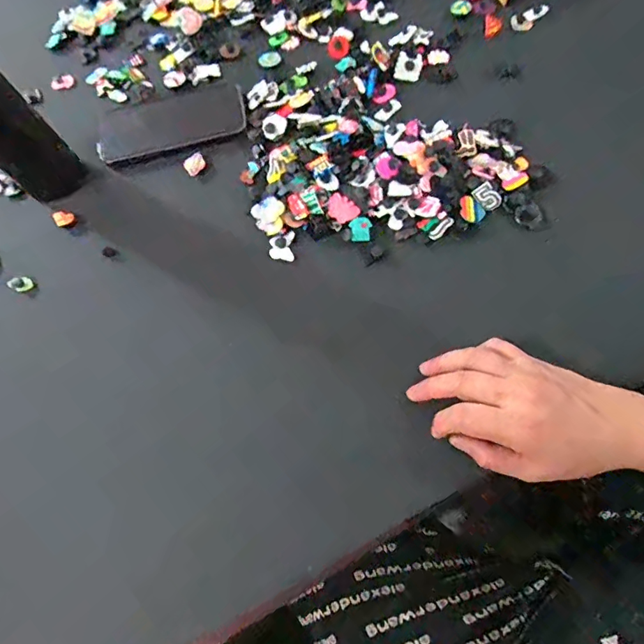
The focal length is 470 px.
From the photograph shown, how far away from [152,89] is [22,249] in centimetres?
23.7

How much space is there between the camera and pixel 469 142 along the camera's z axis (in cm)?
45.0

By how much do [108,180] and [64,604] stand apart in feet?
1.331

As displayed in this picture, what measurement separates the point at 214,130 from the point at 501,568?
55.1cm

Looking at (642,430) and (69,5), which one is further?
(69,5)

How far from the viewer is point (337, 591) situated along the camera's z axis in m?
0.503

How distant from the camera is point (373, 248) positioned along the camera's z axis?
43.6 centimetres

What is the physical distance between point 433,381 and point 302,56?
0.432m

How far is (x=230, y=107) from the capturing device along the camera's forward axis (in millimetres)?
532

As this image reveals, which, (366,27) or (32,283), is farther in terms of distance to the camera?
(366,27)

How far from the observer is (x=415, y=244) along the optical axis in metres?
0.431

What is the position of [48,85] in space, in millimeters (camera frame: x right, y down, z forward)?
(-333, -295, 602)

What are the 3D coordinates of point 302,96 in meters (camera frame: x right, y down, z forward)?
(-0.019, -0.257, 0.522)

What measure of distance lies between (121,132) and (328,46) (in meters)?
0.260

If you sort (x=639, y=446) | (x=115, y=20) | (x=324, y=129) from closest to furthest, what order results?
(x=639, y=446), (x=324, y=129), (x=115, y=20)

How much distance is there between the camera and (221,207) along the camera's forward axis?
0.485m

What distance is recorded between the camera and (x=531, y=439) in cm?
31.0

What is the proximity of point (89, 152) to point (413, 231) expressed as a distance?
0.372m

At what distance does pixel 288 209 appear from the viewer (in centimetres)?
45.3

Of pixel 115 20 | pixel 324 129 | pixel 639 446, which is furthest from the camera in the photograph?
pixel 115 20

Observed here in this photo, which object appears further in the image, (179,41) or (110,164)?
(179,41)

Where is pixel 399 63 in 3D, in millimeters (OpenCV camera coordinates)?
(91, -296, 514)

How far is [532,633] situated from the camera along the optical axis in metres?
0.423
